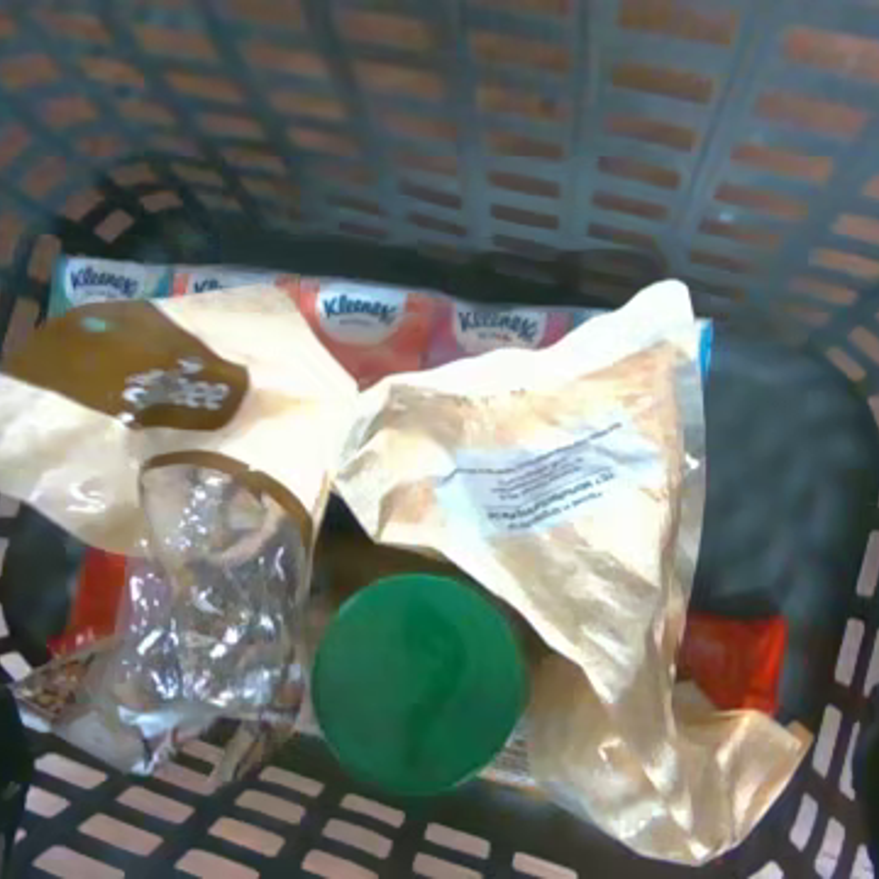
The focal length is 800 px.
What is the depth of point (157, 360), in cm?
25.8
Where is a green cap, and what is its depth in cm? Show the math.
Position in the image: (421, 672)
Endpoints: (340, 759), (493, 606)
Size in the image = √((493 - 340)² + (759 - 606)²) = 216 px
Actual size ≈ 6.6 cm
Distance from the camera = focal length × actual size / size in the image = 800 × 6.6 / 216 = 24.4 cm
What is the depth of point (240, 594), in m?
0.242
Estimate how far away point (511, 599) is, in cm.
23.6
